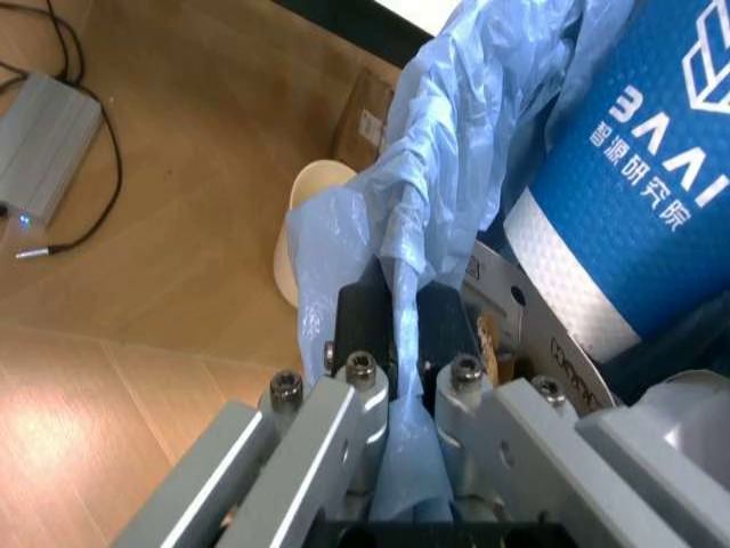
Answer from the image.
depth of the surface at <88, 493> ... 0.69m
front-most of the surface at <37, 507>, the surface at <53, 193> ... the surface at <37, 507>
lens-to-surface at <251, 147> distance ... 1.06m
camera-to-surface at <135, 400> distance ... 0.77m
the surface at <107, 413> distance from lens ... 0.74m
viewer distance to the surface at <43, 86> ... 0.81m
